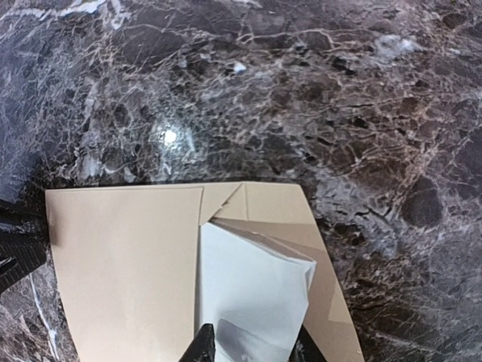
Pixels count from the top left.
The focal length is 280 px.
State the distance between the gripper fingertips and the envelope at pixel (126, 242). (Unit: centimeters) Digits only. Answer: 6.3
